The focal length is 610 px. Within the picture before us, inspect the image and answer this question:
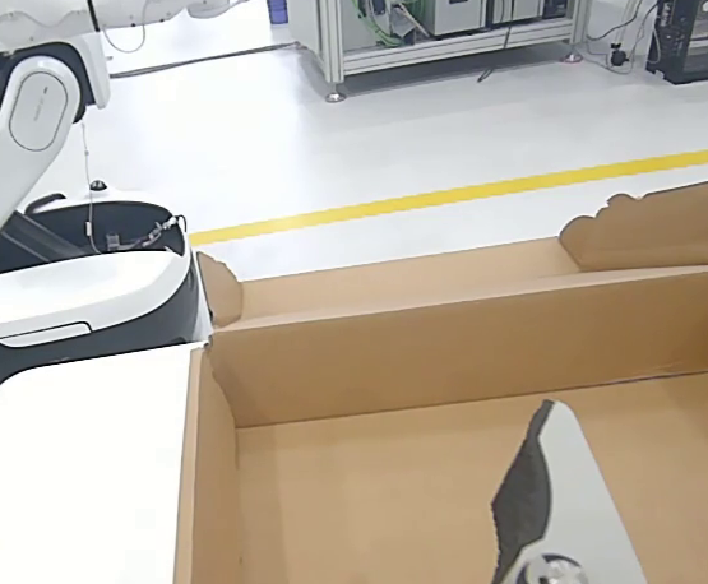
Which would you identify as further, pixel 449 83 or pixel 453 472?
pixel 449 83

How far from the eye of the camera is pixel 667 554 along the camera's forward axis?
0.30 m

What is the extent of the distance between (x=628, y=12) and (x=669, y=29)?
254 mm

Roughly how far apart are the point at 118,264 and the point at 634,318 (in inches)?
45.18

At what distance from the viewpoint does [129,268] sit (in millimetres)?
1299

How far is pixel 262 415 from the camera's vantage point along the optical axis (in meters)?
0.38

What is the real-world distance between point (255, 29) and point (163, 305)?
3308 mm

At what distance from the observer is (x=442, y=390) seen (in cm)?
39.1

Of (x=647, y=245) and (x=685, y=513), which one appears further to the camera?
(x=647, y=245)

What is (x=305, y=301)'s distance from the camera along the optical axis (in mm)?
584

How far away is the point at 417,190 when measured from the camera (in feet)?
7.37

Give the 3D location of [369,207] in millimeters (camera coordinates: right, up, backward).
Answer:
(46, 282, -2168)

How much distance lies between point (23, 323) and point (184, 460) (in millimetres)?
1066

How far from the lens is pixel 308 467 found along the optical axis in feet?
1.15

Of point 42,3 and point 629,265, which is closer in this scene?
point 629,265

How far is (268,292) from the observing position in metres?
0.60

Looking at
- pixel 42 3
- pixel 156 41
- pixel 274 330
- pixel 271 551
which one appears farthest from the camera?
pixel 156 41

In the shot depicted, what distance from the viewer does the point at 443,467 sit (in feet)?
1.15

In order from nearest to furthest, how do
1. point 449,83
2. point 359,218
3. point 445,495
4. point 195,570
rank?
point 195,570 < point 445,495 < point 359,218 < point 449,83

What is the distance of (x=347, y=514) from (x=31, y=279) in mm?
1186

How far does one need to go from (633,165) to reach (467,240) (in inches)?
29.28

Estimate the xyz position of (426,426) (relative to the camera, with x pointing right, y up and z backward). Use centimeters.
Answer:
(4.4, -8.1, -37.8)

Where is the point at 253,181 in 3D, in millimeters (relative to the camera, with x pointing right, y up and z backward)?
(-383, 423, -2379)
